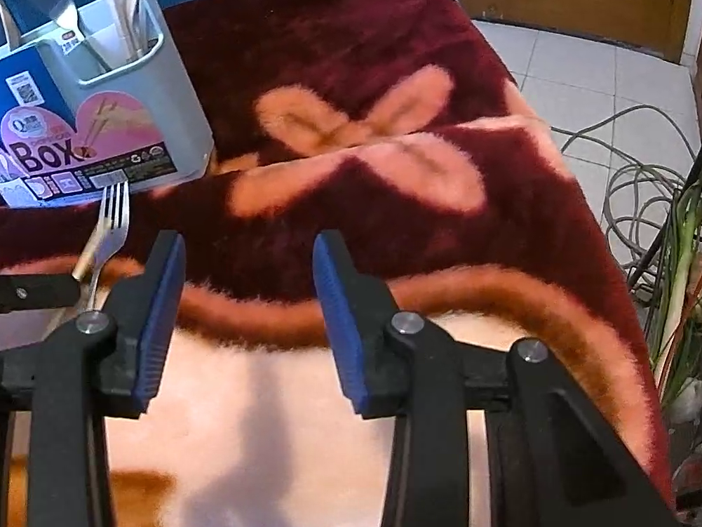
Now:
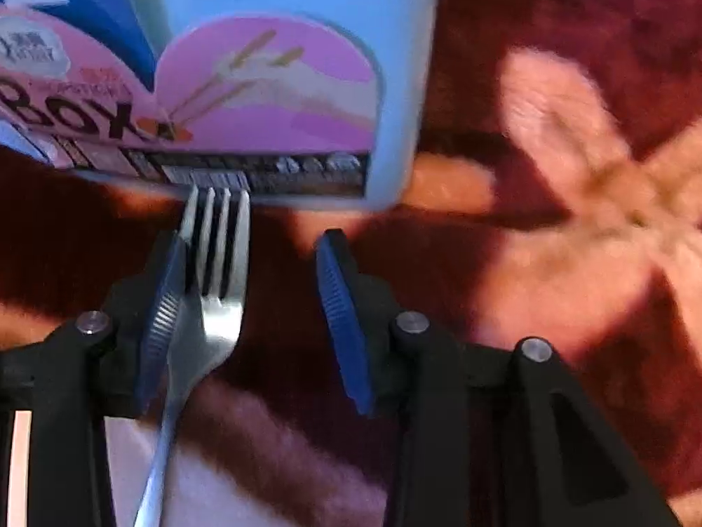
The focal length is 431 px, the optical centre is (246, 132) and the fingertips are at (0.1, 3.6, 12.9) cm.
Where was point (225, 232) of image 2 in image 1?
[118, 200]
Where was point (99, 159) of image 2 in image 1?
[63, 184]
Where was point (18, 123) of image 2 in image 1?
[25, 175]
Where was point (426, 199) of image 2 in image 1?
[223, 175]
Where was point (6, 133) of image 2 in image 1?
[17, 189]
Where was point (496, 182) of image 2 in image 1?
[259, 156]
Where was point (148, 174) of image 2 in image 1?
[85, 185]
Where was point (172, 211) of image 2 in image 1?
[97, 204]
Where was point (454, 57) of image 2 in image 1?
[232, 108]
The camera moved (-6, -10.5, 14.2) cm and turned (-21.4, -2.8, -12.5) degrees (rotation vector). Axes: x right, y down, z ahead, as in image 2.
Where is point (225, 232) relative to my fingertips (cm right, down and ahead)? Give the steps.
Match in image 1: (118, 200)
Lens distortion: small
Without the rotation = (118, 200) rotated by (21.4, 2.8, 12.5) degrees = (144, 11)
Disparity in y = 11 - 232 = -221 px
Pixels from centre = 11 - 132 = -121 px
Depth = (focal length * move down - pixels from centre * move ahead) / disparity = (431 * (-10.5) - (-121) * 14.2) / (-221) = (-4525.5 - (-1718.2)) / (-221) = -2807.3 / (-221) = 12.7 cm
Right of the camera = (x - centre x) * depth / focal length = (225 - 246) * 12.7 / 431 = -0.6 cm
Down from the camera = (y - centre y) * depth / focal length = (232 - 132) * 12.7 / 431 = 2.9 cm
From the fingertips = (right, down, depth) - fingertips = (-0.6, 2.9, 12.7) - (0.1, 3.6, 12.9) = (-0.7, -0.7, -0.2) cm
If I closed now, would that point be between the fingertips? yes
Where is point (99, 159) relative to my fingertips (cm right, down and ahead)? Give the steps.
Match in image 1: (63, 184)
Lens distortion: small
Without the rotation = (63, 184) rotated by (21.4, 2.8, 12.5) degrees = (91, -18)
Disparity in y = -18 - 159 = -177 px
Pixels from centre = -18 - 132 = -150 px
Depth = (focal length * move down - pixels from centre * move ahead) / disparity = (431 * (-10.5) - (-150) * 14.2) / (-177) = (-4525.5 - (-2130)) / (-177) = -2395.5 / (-177) = 13.5 cm
Right of the camera ≈ -4.8 cm
Down from the camera ≈ 0.9 cm
From the fingertips = (right, down, depth) - fingertips = (-4.8, 0.9, 13.5) - (0.1, 3.6, 12.9) = (-4.9, -2.7, 0.6) cm
If I closed now, would that point be between the fingertips? no
